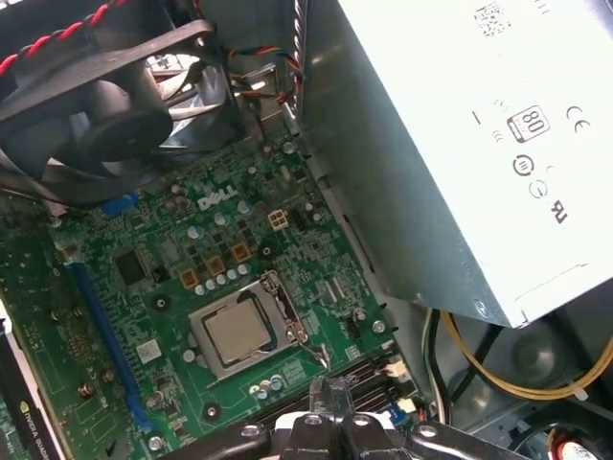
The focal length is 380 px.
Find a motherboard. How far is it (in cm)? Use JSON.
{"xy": [179, 310], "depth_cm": 24.2}
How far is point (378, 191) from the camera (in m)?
0.17
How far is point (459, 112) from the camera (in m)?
0.11
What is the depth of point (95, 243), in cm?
24.4
